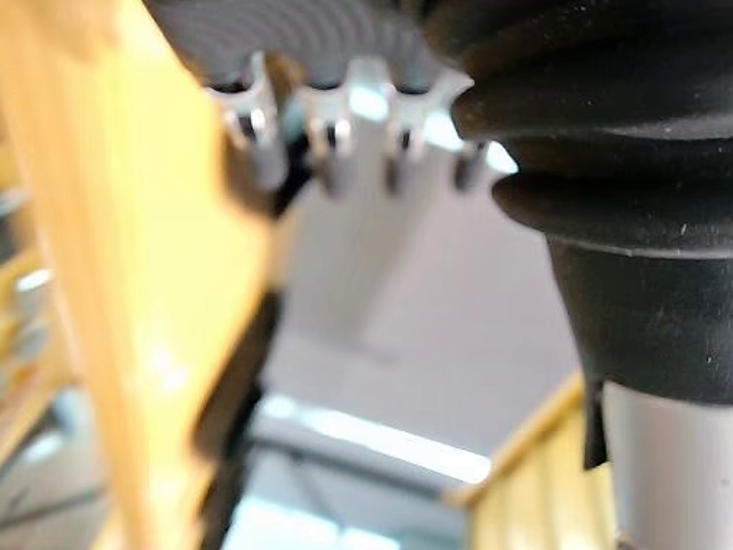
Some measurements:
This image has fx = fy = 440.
The camera sees pixel (x=77, y=19) at a depth of 17.4cm.
Out of pixel (x=82, y=93) and pixel (x=569, y=235), the one further from the camera is pixel (x=82, y=93).
Comparing pixel (x=206, y=44) and pixel (x=711, y=527), the more distant object is pixel (x=206, y=44).
In this image, the depth of pixel (x=568, y=19) is roughly 5.2cm.
The distance from the camera to pixel (x=727, y=533) is 6.6cm.
The direct distance between pixel (x=82, y=93) and pixel (x=568, y=19) works out to 21.2cm.
